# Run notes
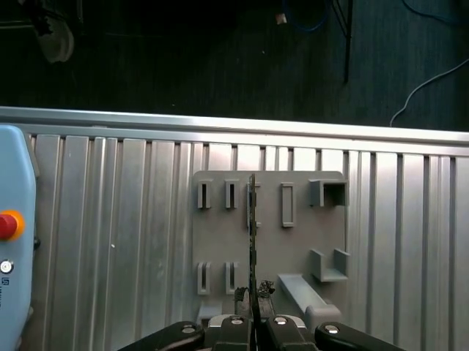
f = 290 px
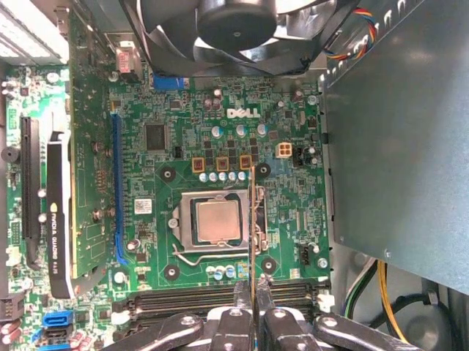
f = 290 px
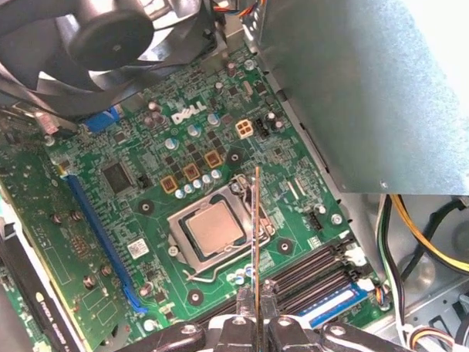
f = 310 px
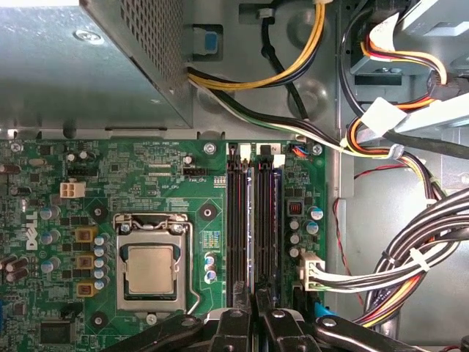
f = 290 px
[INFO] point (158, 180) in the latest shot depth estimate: 19.9 cm
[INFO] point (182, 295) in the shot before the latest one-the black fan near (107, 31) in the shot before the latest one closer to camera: The black fan near (107, 31) in the shot before the latest one
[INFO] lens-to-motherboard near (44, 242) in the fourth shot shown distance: 19.0 cm
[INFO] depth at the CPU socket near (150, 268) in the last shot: 19.4 cm
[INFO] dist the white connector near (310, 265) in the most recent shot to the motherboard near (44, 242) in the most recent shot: 17.3 cm
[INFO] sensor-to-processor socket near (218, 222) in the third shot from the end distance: 22.0 cm
